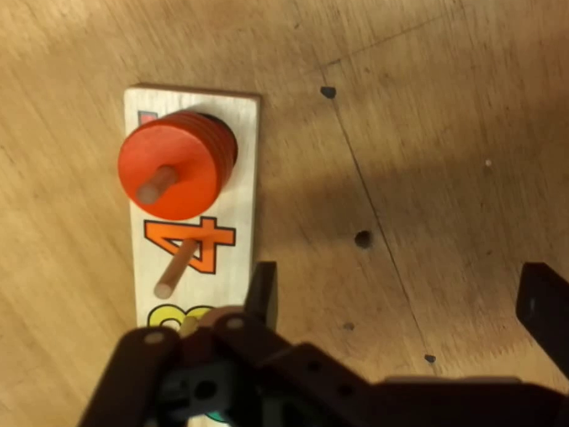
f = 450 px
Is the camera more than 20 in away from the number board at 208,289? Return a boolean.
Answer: False
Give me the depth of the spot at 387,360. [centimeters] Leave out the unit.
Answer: 24
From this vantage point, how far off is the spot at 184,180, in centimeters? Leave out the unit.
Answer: 17
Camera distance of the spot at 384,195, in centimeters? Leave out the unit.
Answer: 20
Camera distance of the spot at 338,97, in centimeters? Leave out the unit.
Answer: 19
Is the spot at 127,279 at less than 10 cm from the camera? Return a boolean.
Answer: False
